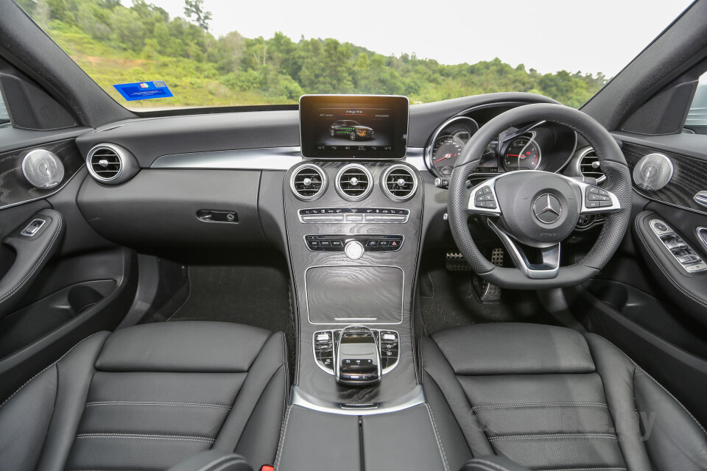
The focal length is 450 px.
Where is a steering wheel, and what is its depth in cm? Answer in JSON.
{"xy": [540, 204], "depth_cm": 82.7}
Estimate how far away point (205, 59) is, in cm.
118.0
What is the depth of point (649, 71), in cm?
104.5
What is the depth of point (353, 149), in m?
1.099
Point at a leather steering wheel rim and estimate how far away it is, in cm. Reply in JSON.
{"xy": [607, 166], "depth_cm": 85.8}
